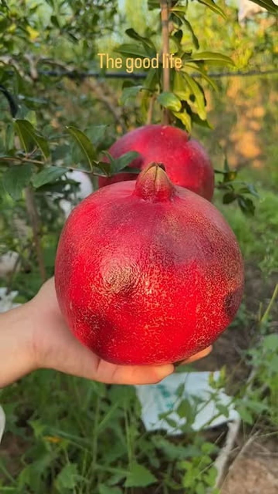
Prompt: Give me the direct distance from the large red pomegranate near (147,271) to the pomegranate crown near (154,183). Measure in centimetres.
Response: 7.6 cm

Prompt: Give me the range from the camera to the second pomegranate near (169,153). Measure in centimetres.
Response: 82.5 cm

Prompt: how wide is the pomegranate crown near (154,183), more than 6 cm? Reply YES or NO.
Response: NO

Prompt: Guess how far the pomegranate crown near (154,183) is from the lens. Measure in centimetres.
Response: 71.4 cm

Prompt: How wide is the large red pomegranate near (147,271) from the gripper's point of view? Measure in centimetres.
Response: 14.9 cm

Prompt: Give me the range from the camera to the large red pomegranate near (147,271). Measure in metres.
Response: 0.687 m

